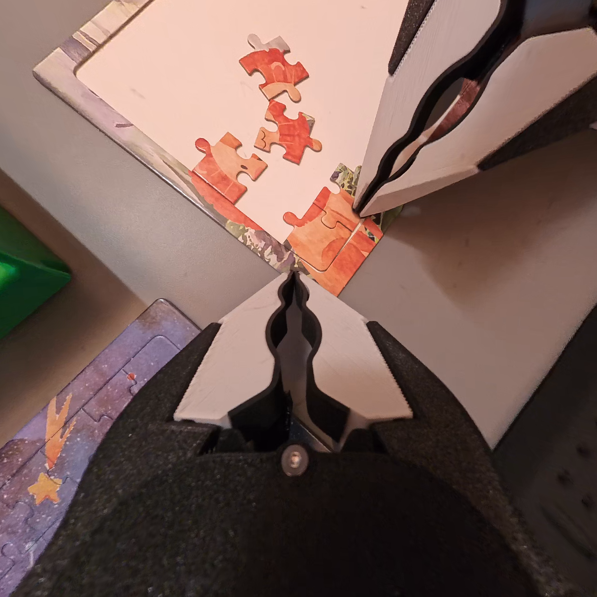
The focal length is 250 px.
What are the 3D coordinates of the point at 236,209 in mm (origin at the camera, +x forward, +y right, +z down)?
(155, -38, -55)

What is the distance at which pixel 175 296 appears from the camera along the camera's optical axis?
5.78 inches

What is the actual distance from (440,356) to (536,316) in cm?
8.1

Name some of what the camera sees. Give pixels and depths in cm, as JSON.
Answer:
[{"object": "green box", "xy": [25, 278], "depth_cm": 9.6}, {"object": "finished purple starry puzzle", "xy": [97, 387], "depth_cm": 13.5}, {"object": "puzzle tray", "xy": [106, 106], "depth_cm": 14.7}]

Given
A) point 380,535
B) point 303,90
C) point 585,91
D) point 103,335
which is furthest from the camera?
point 303,90

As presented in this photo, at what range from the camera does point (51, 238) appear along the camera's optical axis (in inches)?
5.48

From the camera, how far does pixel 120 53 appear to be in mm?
150

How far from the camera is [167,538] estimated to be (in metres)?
0.041

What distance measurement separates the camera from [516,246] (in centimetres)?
18.1

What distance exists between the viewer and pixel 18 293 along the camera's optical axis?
0.099 m

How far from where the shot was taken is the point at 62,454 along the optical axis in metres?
0.130

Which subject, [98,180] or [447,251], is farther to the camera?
[447,251]

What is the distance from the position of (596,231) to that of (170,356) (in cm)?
31.6

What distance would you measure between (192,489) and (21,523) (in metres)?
0.162

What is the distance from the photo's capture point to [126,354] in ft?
0.452

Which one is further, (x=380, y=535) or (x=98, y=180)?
(x=98, y=180)

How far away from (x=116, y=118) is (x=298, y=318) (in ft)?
0.524

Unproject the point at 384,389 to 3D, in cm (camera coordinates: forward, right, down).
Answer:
(7.1, 2.4, 2.6)
